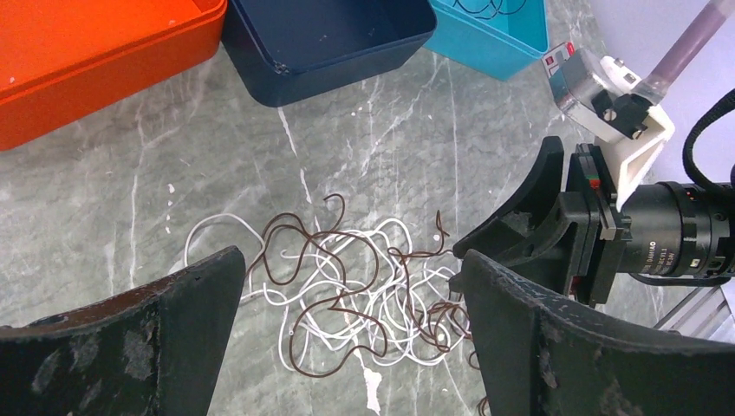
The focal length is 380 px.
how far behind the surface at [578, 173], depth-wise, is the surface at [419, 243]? 14.5 cm
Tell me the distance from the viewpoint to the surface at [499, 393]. 10.6 cm
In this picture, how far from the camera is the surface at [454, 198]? 39.5 cm
